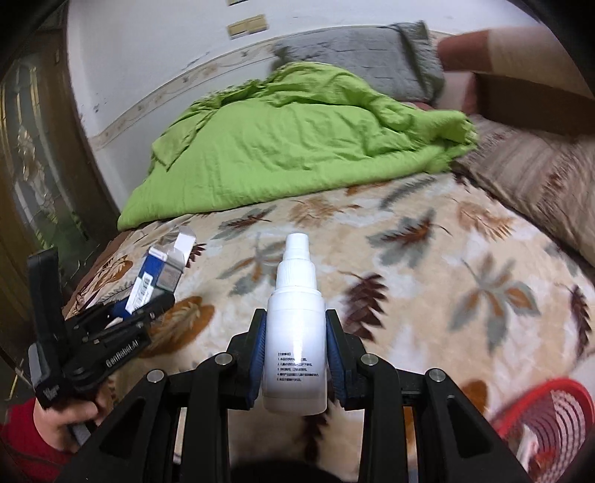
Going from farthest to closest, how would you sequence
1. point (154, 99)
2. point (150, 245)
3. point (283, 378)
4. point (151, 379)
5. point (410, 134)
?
point (154, 99) > point (150, 245) > point (410, 134) > point (283, 378) > point (151, 379)

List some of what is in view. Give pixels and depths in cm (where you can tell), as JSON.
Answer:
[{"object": "small white spray bottle", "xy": [296, 334], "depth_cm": 10.2}, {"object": "red mesh basket", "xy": [550, 420]}, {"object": "grey pillow", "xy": [357, 56]}]

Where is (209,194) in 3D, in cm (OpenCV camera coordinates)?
(-24.6, -18.5, 62.4)

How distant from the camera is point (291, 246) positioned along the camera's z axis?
0.450 ft

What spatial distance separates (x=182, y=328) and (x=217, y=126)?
66.2cm

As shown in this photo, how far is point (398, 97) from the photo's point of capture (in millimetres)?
645

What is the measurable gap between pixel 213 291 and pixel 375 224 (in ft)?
1.01

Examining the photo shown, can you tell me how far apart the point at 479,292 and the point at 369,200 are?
0.32 m

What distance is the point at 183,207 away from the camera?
2.109 ft

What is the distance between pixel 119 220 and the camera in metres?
0.72

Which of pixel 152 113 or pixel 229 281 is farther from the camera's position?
pixel 152 113

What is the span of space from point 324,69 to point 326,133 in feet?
0.87

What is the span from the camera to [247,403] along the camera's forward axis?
66 millimetres

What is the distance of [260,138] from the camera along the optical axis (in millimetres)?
632

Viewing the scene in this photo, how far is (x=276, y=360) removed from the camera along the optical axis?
98 millimetres

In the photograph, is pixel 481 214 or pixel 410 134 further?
pixel 410 134

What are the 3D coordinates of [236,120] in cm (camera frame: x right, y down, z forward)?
(-19.2, -46.2, 65.7)

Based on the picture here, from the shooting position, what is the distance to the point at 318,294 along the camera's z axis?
117 millimetres
